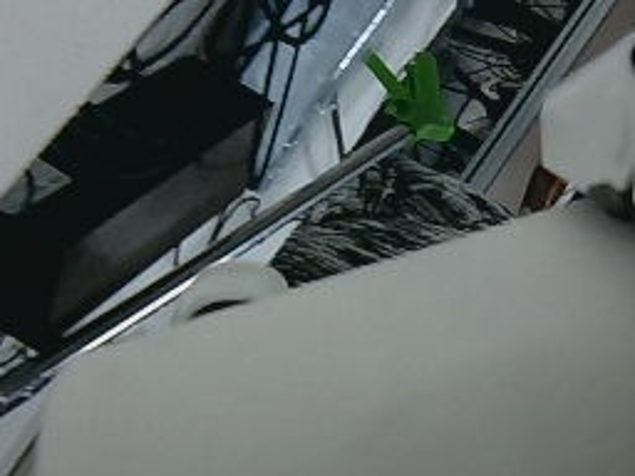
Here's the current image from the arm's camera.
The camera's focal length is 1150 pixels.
<question>What's the z-distance of pixel column 224, row 209 from the camera? Answer in centimetres. Number only.</question>
<answer>81.9</answer>
<question>Identify whichever of pixel column 125, row 219 and pixel column 589, row 454 lies farther from the camera.</question>
<answer>pixel column 125, row 219</answer>
<question>How much distance separates the camera from pixel column 1, row 313? Answer in centimetres. Number only.</question>
<answer>65.7</answer>
<question>How far does pixel column 455, row 368 lie from the point of view of this shot? Answer in centimetres. Number only.</question>
<answer>10.9</answer>
<question>Would pixel column 293, row 296 be more than 8.7 cm from the camera in this shot?</question>
<answer>Yep</answer>
